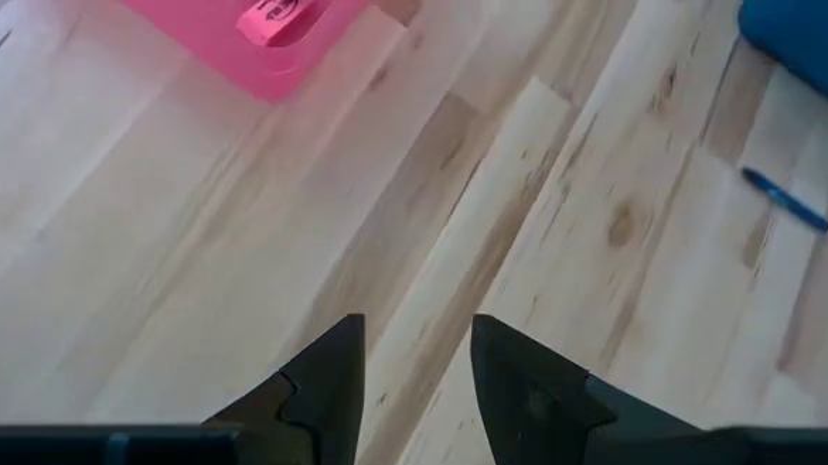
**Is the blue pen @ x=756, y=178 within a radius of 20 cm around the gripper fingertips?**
no

